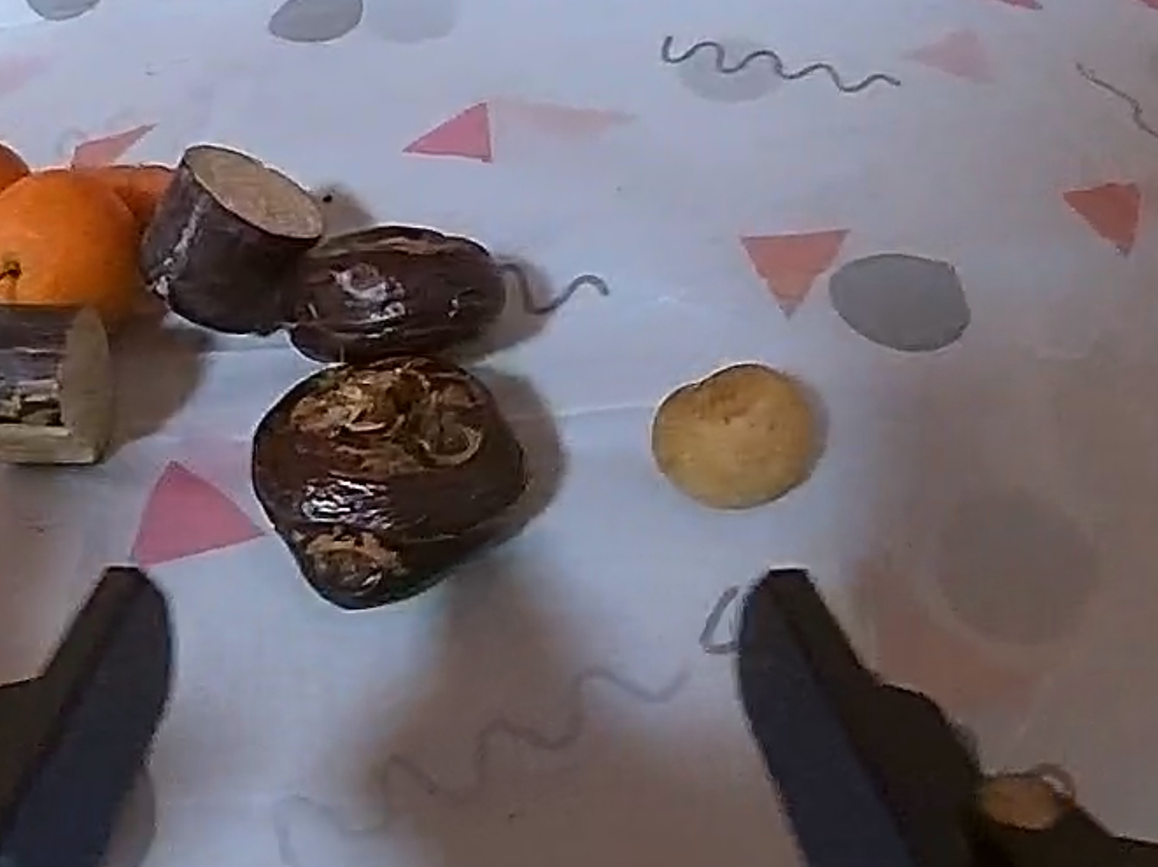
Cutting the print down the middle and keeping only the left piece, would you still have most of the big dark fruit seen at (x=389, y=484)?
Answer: yes
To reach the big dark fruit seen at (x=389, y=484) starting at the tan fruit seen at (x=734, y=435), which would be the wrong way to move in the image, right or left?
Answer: right
